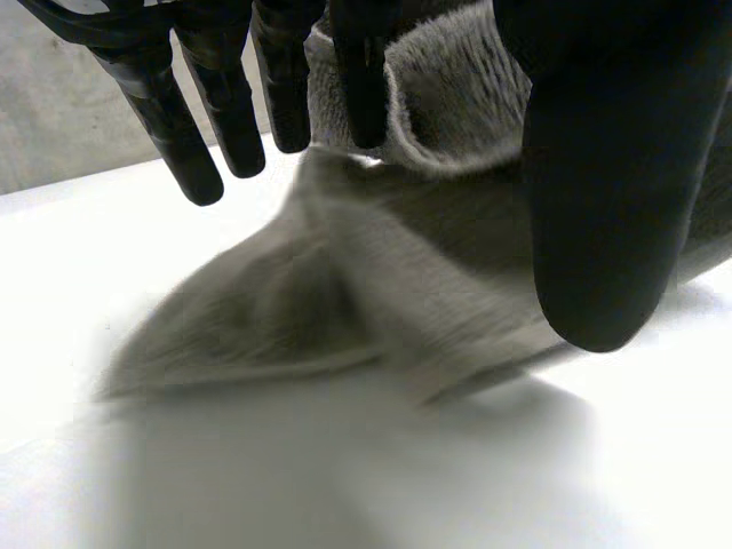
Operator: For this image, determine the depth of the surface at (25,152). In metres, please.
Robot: The camera is 0.533 m from the surface at (25,152).
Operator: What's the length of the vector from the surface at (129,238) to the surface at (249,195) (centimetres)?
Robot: My estimate is 9.3 cm.
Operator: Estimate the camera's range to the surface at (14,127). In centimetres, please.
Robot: The surface at (14,127) sits about 52.0 cm away.
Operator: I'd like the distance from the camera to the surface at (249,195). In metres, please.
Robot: It's 0.344 m away.
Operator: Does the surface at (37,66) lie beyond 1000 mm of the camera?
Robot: no
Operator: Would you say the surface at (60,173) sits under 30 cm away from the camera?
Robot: no
